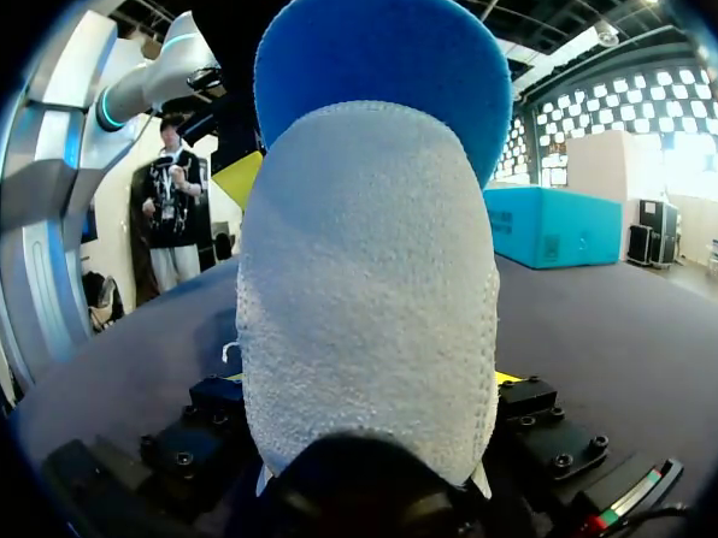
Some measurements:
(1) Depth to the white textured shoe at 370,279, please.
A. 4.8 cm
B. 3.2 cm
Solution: A.
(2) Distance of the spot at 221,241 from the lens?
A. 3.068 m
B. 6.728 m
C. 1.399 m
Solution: A.
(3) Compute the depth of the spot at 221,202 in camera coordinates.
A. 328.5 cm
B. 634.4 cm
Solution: A.
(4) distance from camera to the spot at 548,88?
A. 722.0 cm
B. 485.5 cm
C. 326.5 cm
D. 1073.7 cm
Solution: C.
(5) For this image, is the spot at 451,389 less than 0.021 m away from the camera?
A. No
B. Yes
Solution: A.
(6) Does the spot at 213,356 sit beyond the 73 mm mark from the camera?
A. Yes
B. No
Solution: A.
